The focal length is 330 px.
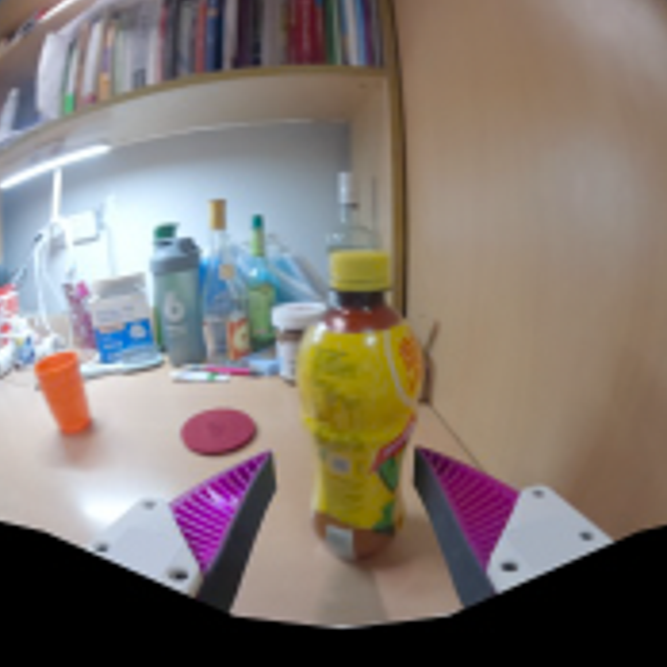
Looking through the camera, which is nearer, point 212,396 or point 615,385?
point 615,385

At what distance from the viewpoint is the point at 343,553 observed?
0.195 m

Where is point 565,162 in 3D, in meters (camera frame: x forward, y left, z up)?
(0.154, -0.149, 0.109)

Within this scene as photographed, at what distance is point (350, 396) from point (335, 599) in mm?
150

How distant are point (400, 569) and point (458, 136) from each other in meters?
0.387

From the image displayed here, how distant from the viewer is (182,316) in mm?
519

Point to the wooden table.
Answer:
(67, 492)

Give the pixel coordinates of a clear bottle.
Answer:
(362, 415)

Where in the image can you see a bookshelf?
[220,32]

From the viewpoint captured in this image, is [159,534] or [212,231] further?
[212,231]

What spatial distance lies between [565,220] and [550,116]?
75 mm

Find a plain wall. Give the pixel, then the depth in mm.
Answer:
(603, 205), 132 mm

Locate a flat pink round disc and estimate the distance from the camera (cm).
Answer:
(220, 435), 35.5 cm

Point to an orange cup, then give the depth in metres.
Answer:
(63, 389), 0.308 metres

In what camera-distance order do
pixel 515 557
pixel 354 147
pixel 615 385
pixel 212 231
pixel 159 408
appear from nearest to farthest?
pixel 515 557
pixel 615 385
pixel 159 408
pixel 212 231
pixel 354 147

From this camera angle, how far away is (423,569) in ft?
0.623

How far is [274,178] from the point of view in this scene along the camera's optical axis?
741 millimetres

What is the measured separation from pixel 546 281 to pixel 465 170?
14.9 cm

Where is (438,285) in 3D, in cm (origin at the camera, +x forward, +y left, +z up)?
(37.7, -12.4, 5.6)

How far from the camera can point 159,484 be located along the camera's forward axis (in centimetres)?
27.1

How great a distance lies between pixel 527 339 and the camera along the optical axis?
22.7 cm

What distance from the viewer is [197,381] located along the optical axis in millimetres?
491

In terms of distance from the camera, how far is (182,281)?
503 millimetres
